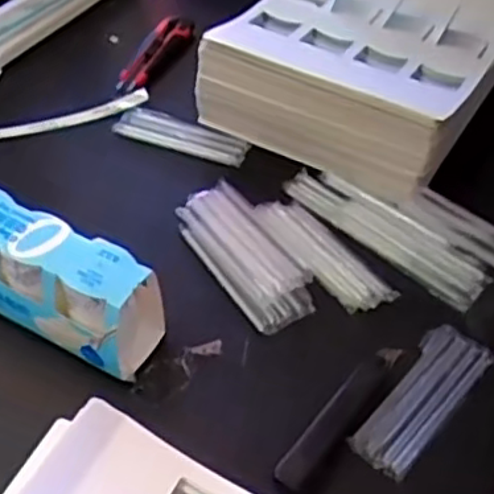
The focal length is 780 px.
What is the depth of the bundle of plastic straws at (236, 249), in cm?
76.2
